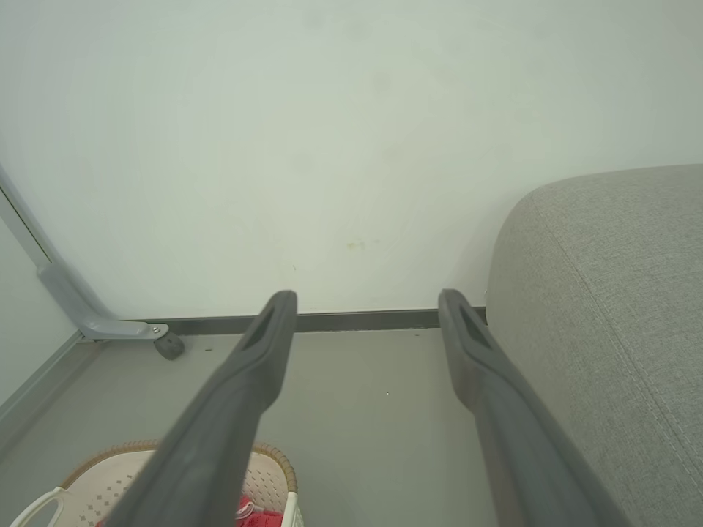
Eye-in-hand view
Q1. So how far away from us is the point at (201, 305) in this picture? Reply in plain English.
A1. Seen from the camera, the point at (201, 305) lies at a depth of 776 mm.

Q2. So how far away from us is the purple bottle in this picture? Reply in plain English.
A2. I don't see a purple bottle.

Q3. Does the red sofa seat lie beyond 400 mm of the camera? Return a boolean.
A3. I can't tell, because I don't see any red sofa seat.

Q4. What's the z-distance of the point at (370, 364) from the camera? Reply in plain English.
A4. The camera's distance to the point at (370, 364) comes out to 655 mm.

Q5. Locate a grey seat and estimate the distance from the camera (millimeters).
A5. (680, 314), 213 mm

